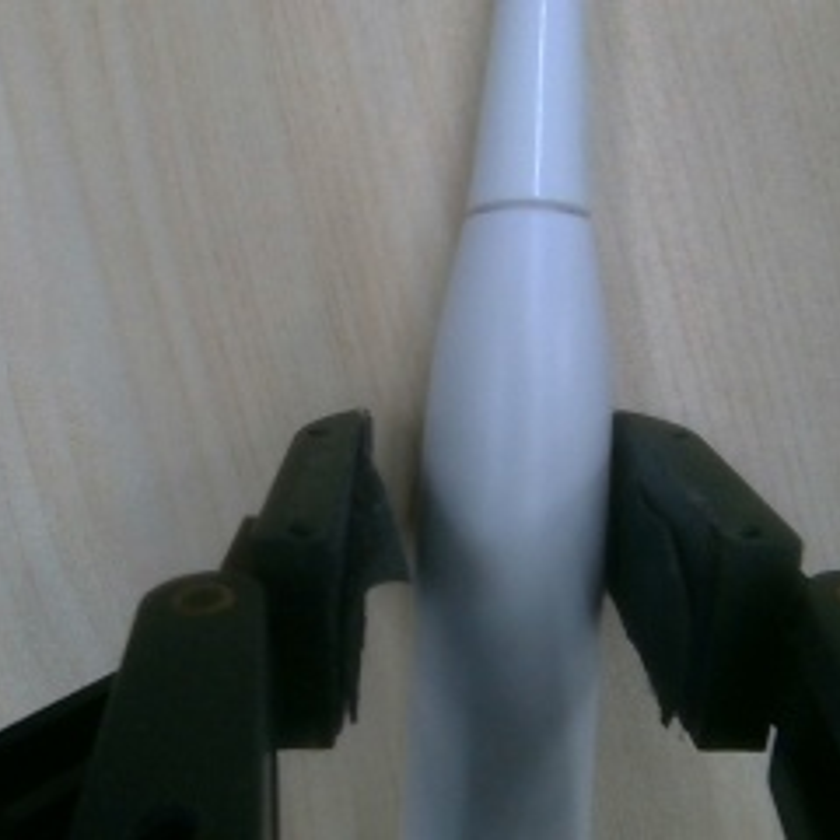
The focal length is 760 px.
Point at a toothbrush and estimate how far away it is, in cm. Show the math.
Pixel: (516, 460)
Opposite edges: (427, 416), (605, 424)
Size in pixels = √((605 - 427)² + (424 - 416)²) = 178 px
True size ≈ 2.0 cm
Distance from the camera = focal length × true size / size in pixels = 760 × 2.0 / 178 = 8.5 cm
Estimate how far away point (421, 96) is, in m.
0.109
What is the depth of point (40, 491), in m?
0.115
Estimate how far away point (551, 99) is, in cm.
8.7
